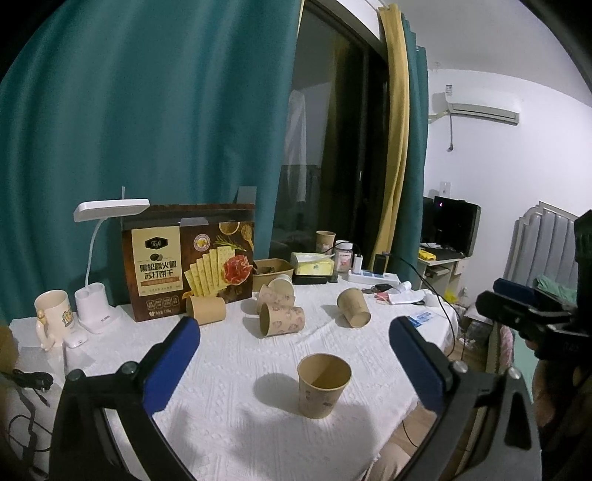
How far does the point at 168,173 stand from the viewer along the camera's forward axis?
48.9 cm

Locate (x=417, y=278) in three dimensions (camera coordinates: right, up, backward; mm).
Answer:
(761, -156, -1237)

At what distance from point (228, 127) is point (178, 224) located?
31.7 centimetres

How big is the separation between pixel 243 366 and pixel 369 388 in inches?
8.96

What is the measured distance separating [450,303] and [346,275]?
152.9 cm

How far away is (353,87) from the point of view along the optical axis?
1.164 m

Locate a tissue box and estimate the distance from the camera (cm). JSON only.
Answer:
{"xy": [312, 264], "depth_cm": 71.7}

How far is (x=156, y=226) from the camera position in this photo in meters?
0.413

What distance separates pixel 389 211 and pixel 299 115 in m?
0.978

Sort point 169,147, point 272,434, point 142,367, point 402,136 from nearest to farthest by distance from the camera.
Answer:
point 142,367
point 272,434
point 169,147
point 402,136

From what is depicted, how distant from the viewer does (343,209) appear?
1376 millimetres

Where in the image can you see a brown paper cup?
[323, 384]

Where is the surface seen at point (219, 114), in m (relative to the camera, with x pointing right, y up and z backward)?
(-0.207, 0.389, -0.531)

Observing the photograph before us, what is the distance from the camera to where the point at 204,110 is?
0.500 metres

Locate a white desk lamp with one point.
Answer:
[96,296]

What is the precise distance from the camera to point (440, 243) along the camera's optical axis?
171.7 centimetres

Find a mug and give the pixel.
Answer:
[51,314]

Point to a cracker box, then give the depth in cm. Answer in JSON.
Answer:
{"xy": [192, 259], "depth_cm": 48.7}

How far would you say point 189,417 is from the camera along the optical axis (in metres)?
0.236

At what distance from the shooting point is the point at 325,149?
55.02 inches

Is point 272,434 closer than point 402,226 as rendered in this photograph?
Yes

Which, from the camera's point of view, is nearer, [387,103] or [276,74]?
[276,74]
